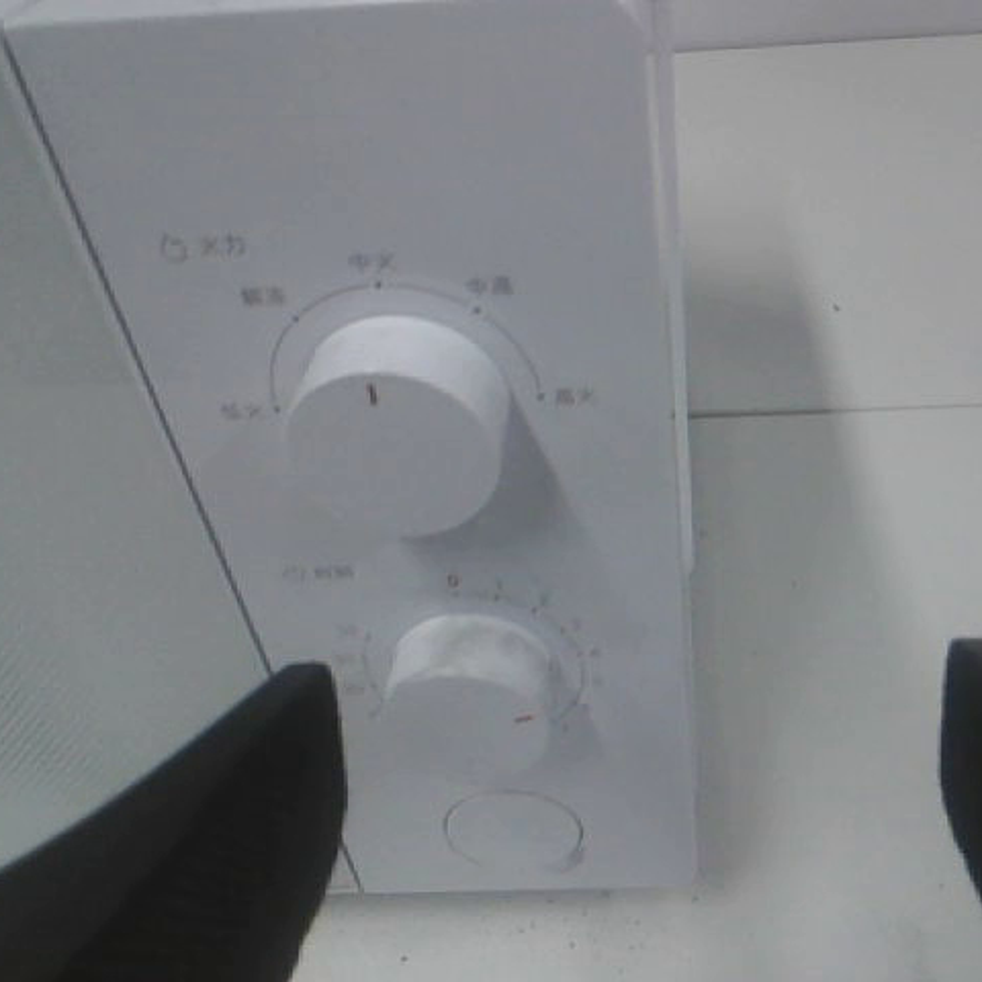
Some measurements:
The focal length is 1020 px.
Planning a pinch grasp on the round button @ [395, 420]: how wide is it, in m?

Maybe 0.034 m.

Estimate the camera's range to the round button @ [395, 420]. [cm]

Its depth is about 16.5 cm.

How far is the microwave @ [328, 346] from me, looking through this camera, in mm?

Maybe 169 mm.

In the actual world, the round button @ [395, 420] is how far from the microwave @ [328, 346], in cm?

1.7 cm

